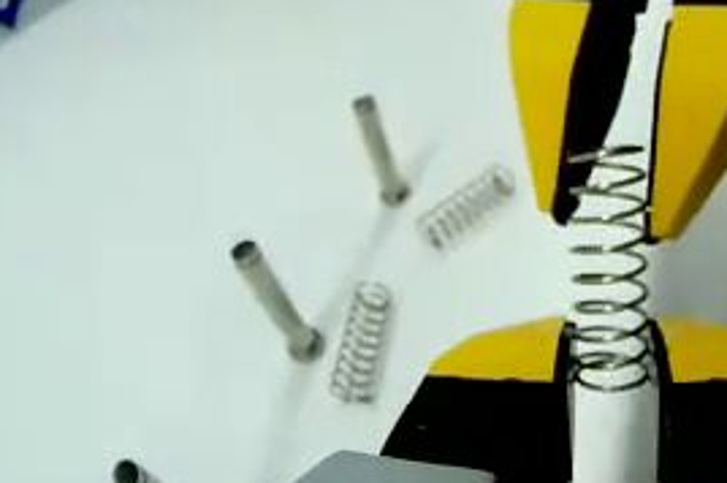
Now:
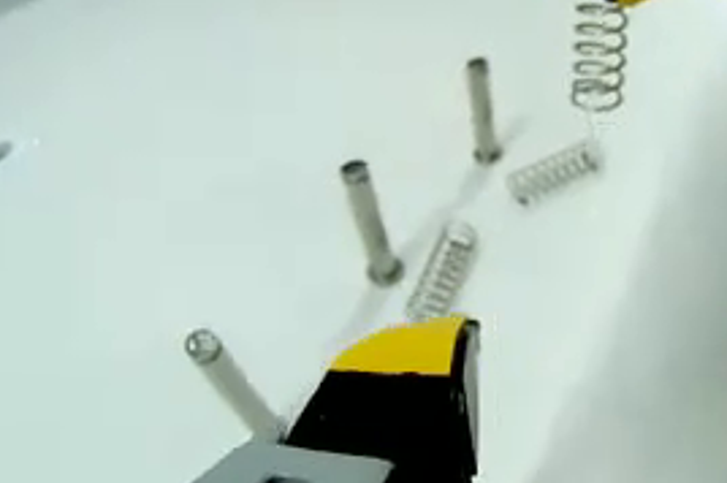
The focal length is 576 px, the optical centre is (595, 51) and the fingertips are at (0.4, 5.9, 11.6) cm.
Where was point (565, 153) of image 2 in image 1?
[473, 184]
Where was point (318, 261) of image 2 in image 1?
[238, 347]
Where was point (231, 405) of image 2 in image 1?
out of view
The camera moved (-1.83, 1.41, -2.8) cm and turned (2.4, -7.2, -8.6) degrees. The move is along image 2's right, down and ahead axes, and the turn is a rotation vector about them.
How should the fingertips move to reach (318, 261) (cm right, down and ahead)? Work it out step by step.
Match in image 1: (238, 347)
Lens distortion: too large to triangulate
Depth ≈ 23.0 cm
Right of the camera ≈ -12.7 cm
Down from the camera ≈ 9.7 cm
From the fingertips = (right, down, depth) - fingertips = (-12.7, 9.7, 23.0) - (0.4, 5.9, 11.6) = (-13.1, 3.8, 11.4) cm
Would the fingertips close on that exact spot? no
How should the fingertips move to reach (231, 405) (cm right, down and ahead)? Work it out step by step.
Match in image 1: out of view, so can't triangulate
Depth ≈ 12.6 cm
Right of the camera ≈ -11.2 cm
Down from the camera ≈ 10.9 cm
From the fingertips = (right, down, depth) - fingertips = (-11.2, 10.9, 12.6) - (0.4, 5.9, 11.6) = (-11.6, 5.0, 1.0) cm
Would the fingertips close on that exact spot? no
